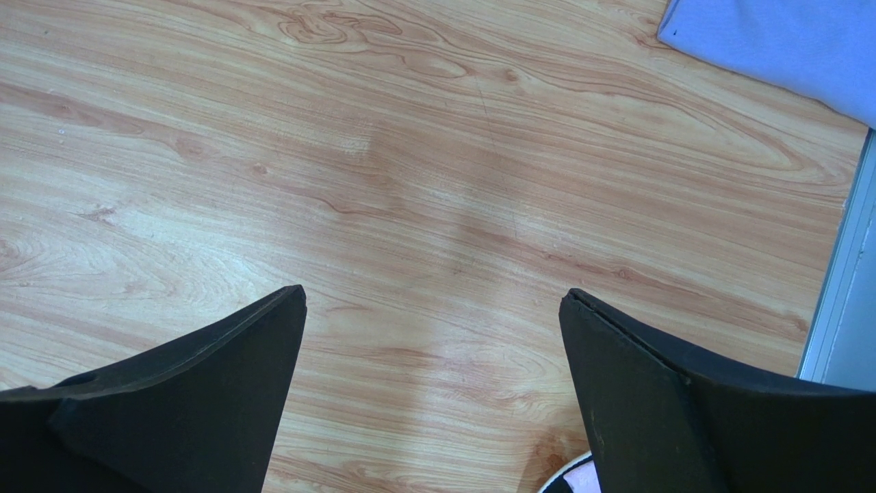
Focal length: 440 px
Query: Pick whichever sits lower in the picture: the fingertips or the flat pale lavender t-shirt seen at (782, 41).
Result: The fingertips.
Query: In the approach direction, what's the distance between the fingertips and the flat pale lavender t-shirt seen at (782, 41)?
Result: 21 cm.
